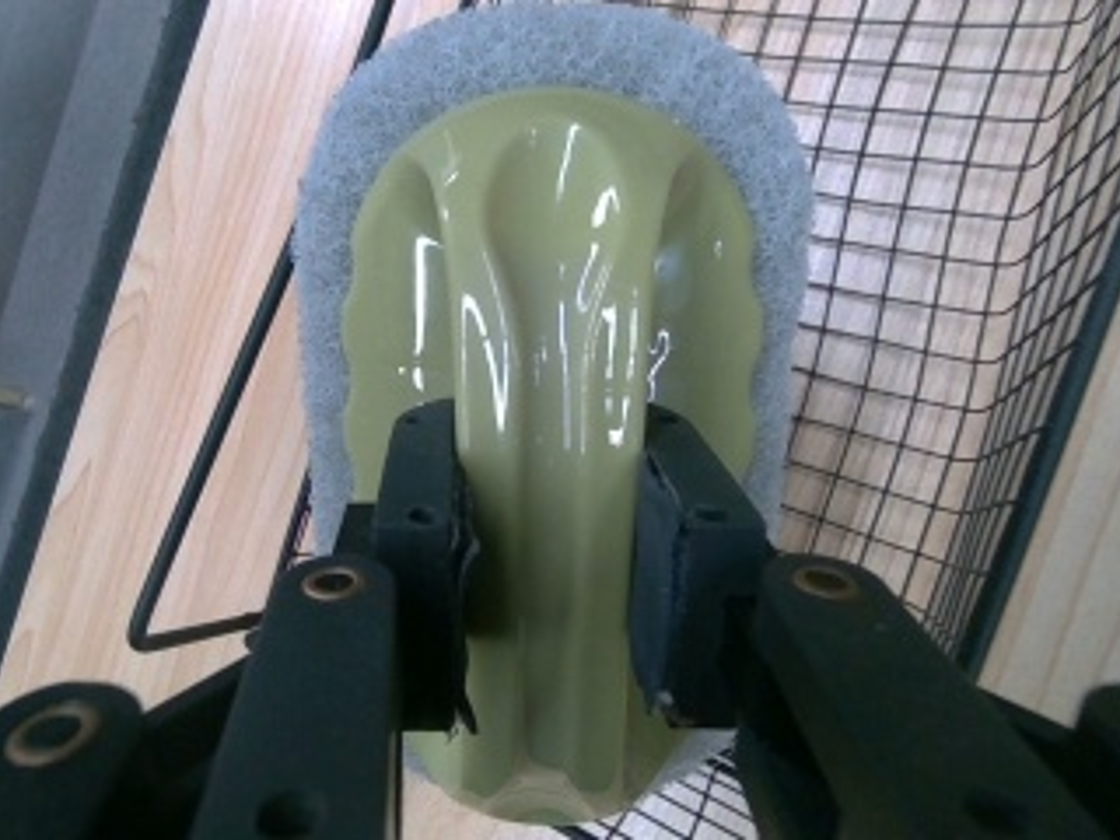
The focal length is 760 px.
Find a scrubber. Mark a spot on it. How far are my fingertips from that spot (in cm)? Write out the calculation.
Where the fingertips would meet: pixel (527, 463), depth ≈ 11.2 cm
Scrubber: pixel (554, 201), depth ≈ 8.8 cm
Ahead = object depth - fingertip depth = 8.8 - 11.2 = -2.4 cm
Right of the fingertips ≈ 0.1 cm
Down from the fingertips ≈ -3.2 cm
Total distance = √(ahead² + right² + down²) = √((-2.4)² + 0.1² + (-3.2)²) = 4.0 cm
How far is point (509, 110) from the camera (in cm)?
9.1
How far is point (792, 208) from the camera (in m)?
0.106
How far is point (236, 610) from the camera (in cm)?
29.9
